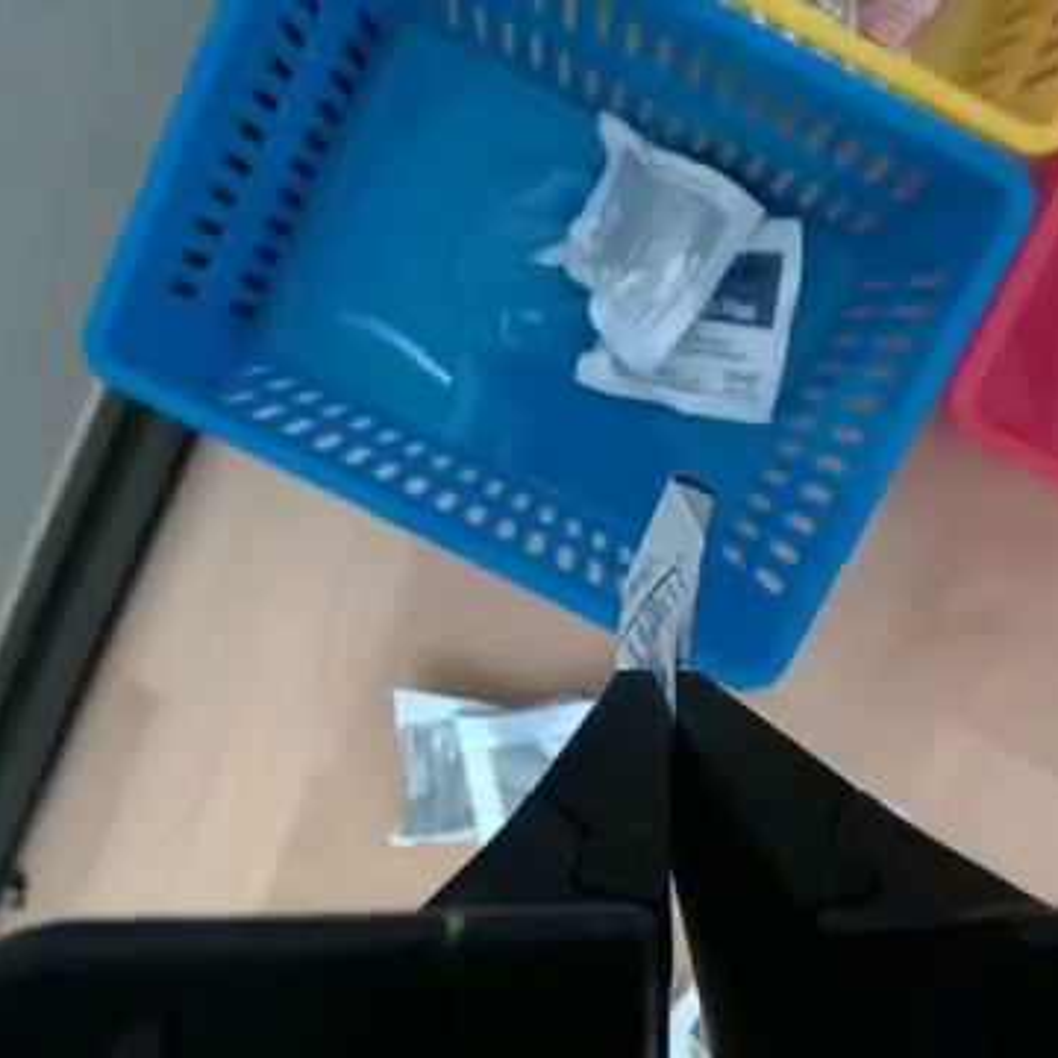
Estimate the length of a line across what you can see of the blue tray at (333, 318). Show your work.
Physical size ~ 14.8 cm
Edge pixels: (189, 86), (908, 435)
Apparent size = sqrt((908 - 189)**2 + (435 - 86)**2) = 799 px
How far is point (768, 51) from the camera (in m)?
0.170
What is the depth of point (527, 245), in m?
0.227
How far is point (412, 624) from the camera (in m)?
0.243
